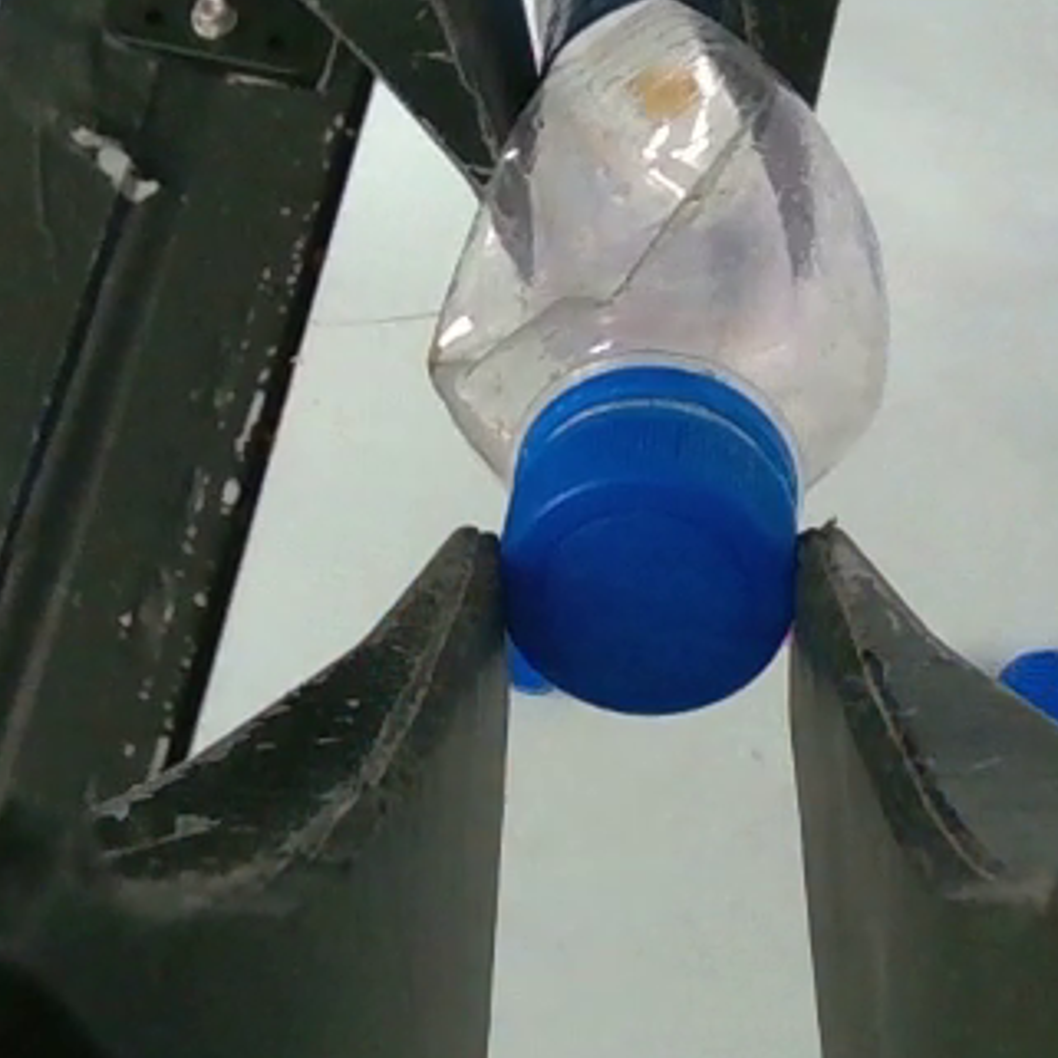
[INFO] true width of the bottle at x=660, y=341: 0.054 meters
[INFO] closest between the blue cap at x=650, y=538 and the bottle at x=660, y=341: the blue cap
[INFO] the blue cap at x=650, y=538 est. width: 0.028 meters
